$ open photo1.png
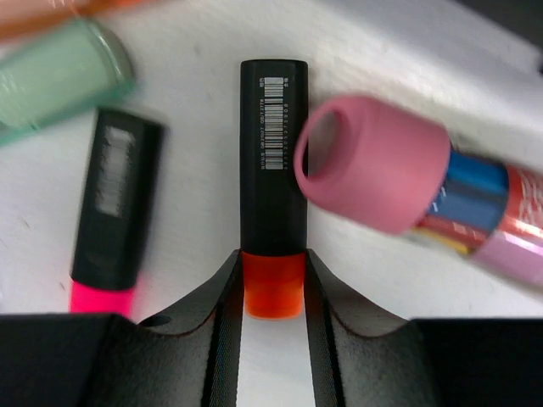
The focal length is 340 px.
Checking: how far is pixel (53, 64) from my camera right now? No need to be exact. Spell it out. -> eleven centimetres
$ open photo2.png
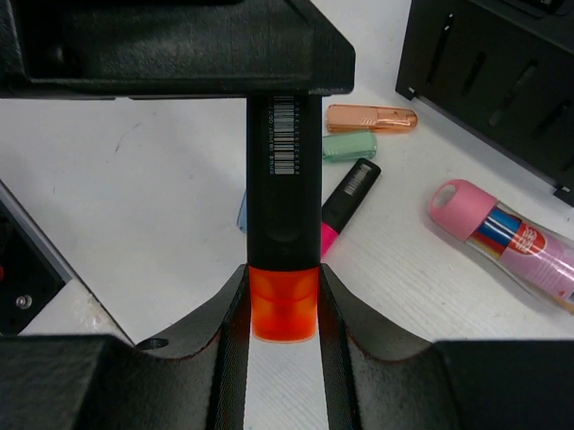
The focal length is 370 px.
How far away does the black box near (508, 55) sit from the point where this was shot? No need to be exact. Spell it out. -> twenty-four centimetres
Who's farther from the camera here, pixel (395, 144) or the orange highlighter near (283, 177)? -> pixel (395, 144)
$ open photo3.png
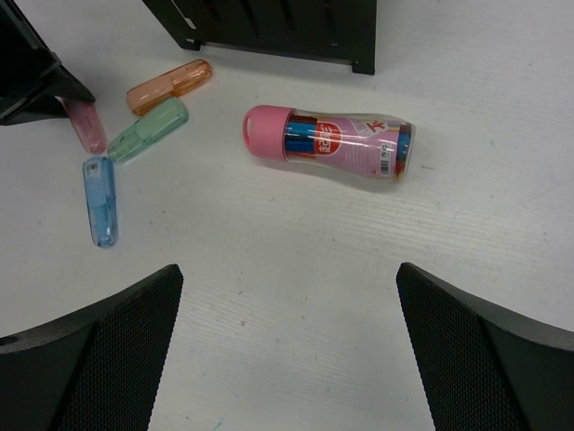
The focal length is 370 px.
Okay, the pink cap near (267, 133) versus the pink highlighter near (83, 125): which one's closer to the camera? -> the pink cap
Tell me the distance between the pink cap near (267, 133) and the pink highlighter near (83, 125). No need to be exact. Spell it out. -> nineteen centimetres
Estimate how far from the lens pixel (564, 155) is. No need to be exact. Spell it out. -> twenty-seven centimetres
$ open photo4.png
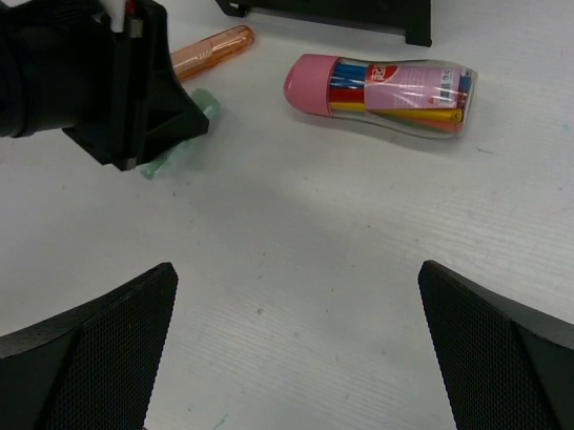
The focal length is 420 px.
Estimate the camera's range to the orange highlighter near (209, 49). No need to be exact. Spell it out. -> thirty-six centimetres
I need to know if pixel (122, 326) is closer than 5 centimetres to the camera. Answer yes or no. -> no
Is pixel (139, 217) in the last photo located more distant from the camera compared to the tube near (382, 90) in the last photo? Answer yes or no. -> yes
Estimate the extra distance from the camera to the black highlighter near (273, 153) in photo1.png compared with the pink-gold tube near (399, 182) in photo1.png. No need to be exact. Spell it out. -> two centimetres
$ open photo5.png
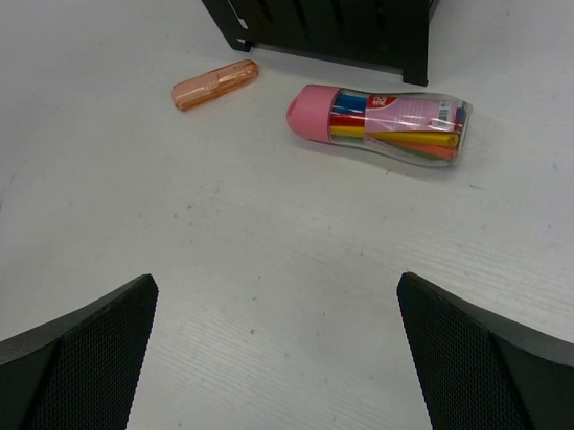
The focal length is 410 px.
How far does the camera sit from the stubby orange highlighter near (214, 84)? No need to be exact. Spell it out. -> thirty-eight centimetres
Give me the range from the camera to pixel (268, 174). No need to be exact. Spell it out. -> thirty-five centimetres
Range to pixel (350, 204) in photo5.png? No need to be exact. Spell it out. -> thirty-two centimetres
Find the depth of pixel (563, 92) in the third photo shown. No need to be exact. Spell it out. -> twenty-eight centimetres
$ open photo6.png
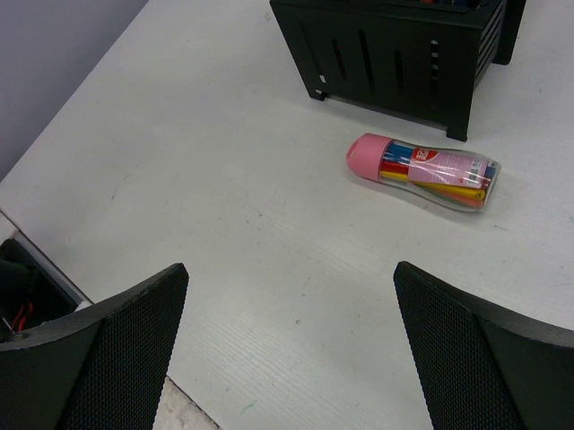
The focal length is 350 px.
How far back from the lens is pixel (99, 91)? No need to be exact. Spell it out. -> sixty centimetres
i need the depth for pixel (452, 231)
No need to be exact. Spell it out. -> thirty-one centimetres
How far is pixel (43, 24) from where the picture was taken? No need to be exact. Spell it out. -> fifty-nine centimetres
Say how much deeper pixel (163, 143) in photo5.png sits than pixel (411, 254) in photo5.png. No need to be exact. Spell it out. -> ten centimetres
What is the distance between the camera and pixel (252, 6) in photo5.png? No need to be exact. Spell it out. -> thirty-two centimetres
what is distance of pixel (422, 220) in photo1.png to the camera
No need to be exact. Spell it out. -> eleven centimetres
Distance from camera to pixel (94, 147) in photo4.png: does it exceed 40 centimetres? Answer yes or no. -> no
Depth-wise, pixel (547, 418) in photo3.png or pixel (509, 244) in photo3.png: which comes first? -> pixel (547, 418) in photo3.png
